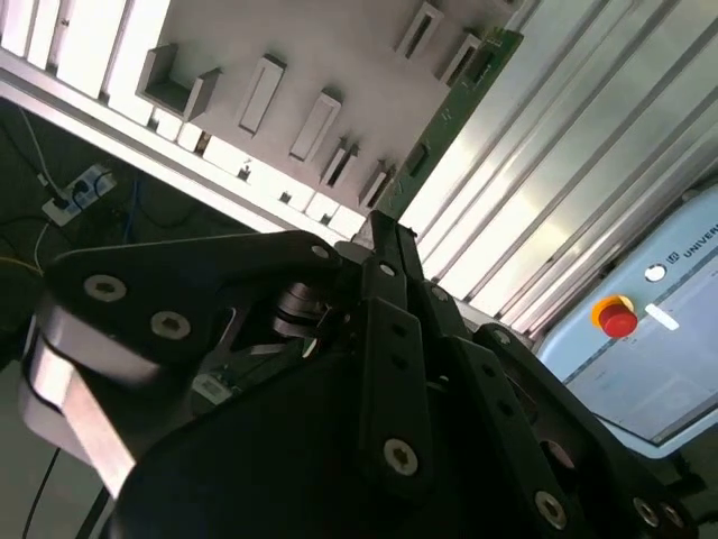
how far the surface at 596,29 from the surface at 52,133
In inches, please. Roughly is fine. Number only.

52

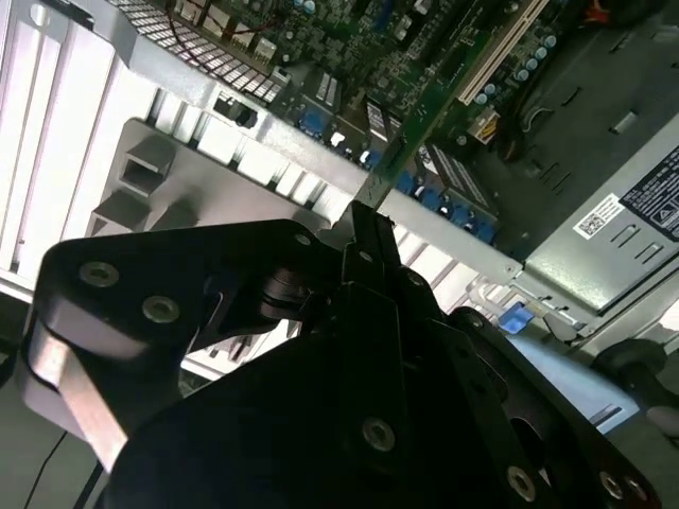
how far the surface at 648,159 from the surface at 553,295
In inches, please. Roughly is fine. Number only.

3

